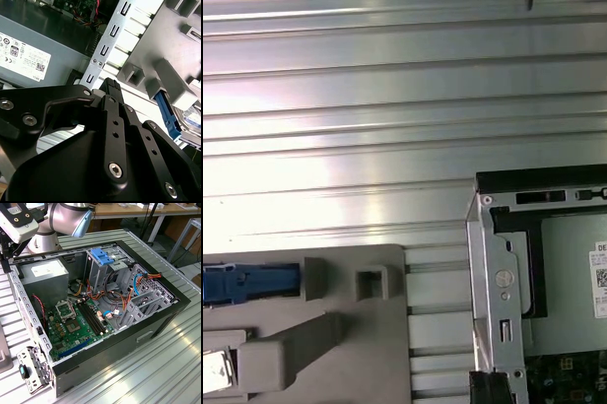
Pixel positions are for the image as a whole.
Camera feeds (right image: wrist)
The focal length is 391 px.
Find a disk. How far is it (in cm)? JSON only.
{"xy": [246, 283], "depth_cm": 24.7}
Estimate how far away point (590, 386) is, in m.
0.350
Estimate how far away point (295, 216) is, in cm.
37.4
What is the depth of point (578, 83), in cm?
38.6
